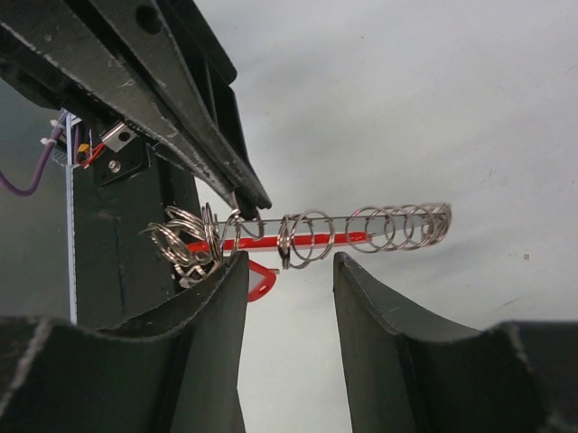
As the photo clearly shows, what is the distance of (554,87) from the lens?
283 mm

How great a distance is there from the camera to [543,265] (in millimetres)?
249

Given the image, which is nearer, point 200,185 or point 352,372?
point 352,372

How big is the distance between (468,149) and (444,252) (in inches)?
3.52

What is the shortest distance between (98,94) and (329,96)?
10.14 inches

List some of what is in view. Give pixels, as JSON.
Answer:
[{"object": "wire rings", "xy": [397, 226]}]

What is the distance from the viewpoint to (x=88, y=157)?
1.411ft

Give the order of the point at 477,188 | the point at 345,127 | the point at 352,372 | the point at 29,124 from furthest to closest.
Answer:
the point at 29,124, the point at 345,127, the point at 477,188, the point at 352,372

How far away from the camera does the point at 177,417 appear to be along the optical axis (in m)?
0.067

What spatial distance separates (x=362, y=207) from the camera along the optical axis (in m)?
0.303

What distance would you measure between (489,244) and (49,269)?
0.450 metres

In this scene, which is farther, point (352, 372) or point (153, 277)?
point (153, 277)

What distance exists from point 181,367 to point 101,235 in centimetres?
37.6

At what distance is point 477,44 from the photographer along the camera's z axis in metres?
0.315

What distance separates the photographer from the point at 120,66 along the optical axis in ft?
0.411

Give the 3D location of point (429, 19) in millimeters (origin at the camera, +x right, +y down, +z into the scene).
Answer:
(132, -193, 339)

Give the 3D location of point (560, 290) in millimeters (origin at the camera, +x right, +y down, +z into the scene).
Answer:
(185, 49, 242)

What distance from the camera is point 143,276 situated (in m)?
0.353
